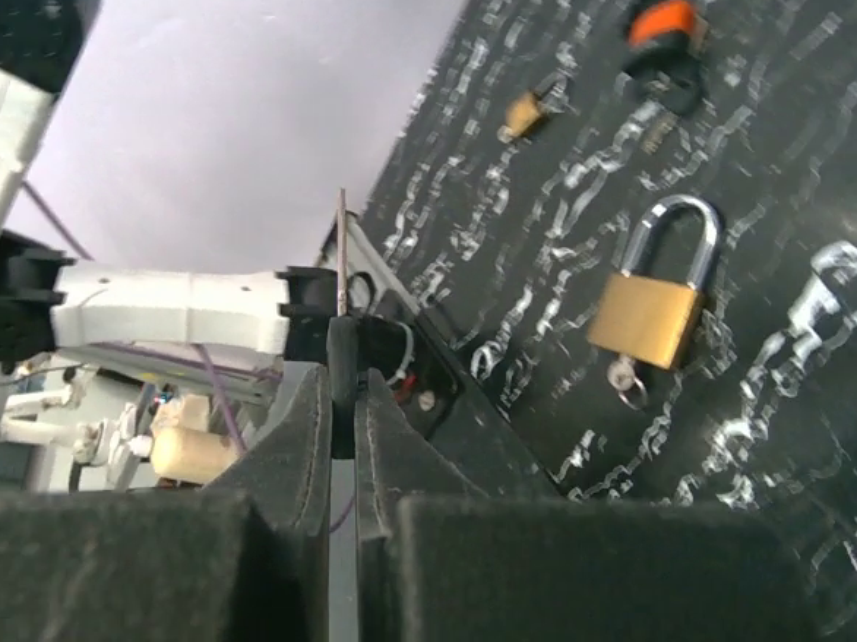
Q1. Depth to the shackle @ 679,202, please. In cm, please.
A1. 40.9 centimeters

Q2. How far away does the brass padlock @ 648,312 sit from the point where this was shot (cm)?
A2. 39.0 centimeters

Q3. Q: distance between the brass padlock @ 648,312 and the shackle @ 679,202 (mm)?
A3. 79 millimeters

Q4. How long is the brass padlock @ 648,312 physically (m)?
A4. 0.111 meters

